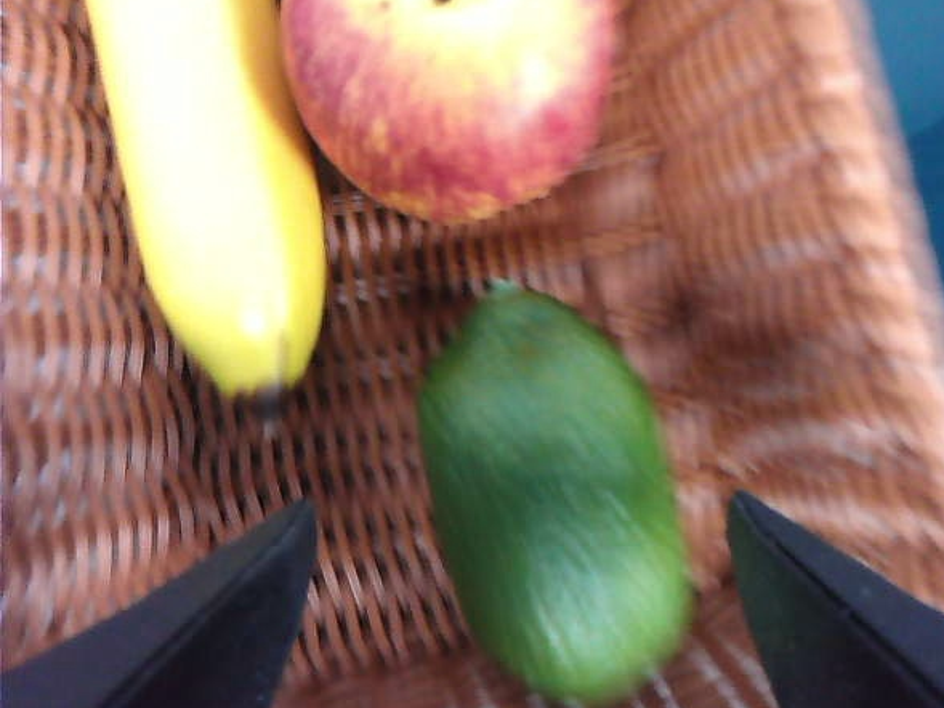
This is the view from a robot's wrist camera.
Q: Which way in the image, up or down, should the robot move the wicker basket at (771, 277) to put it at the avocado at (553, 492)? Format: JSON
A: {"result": "down"}
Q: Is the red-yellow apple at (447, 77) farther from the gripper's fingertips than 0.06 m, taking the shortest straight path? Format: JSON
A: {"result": true}
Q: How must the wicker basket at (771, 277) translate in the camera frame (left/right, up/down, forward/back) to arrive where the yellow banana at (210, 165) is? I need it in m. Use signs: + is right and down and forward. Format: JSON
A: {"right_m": -0.121, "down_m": -0.022, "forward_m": -0.015}
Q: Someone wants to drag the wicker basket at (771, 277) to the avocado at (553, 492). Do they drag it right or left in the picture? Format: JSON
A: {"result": "left"}
